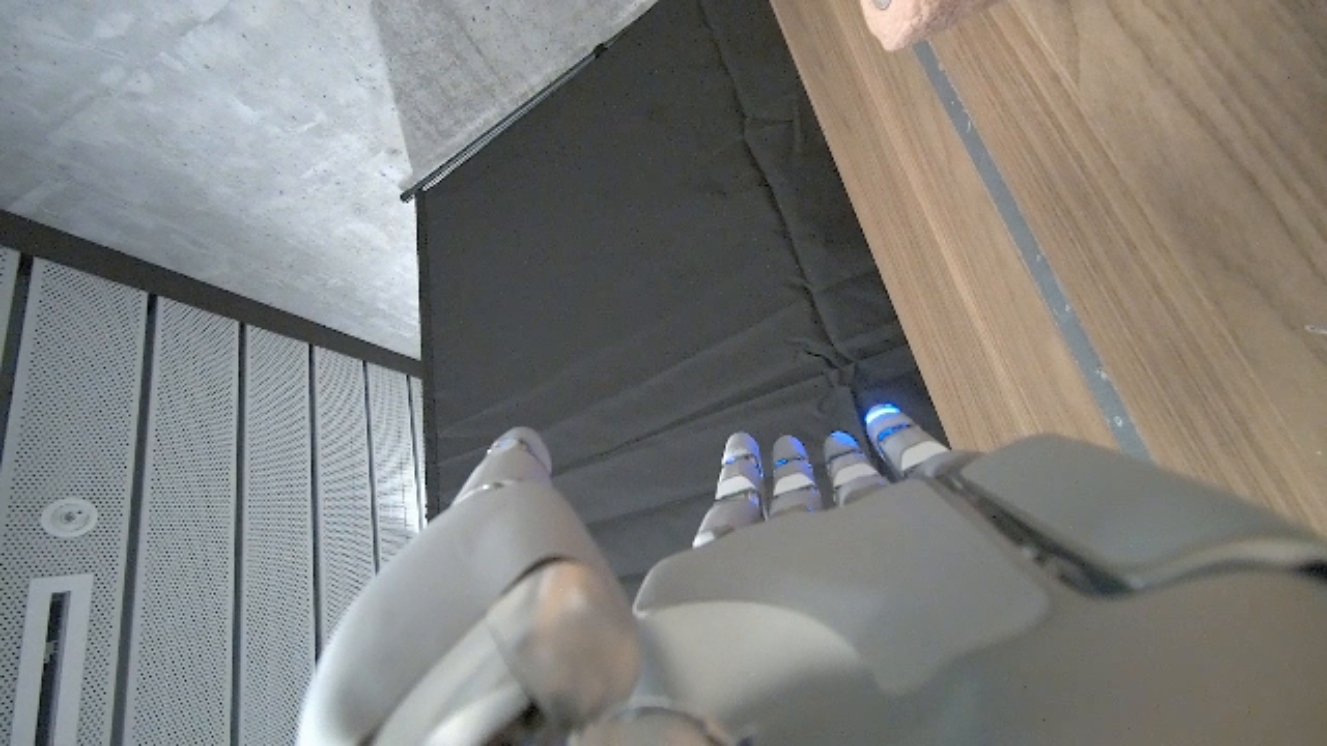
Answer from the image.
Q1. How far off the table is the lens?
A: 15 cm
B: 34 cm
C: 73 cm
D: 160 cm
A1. A: 15 cm

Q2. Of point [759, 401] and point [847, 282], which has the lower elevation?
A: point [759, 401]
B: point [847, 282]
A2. B: point [847, 282]

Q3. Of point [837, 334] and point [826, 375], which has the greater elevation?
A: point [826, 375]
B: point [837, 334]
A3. A: point [826, 375]

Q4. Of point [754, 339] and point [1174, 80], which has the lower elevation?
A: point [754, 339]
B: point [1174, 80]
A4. B: point [1174, 80]

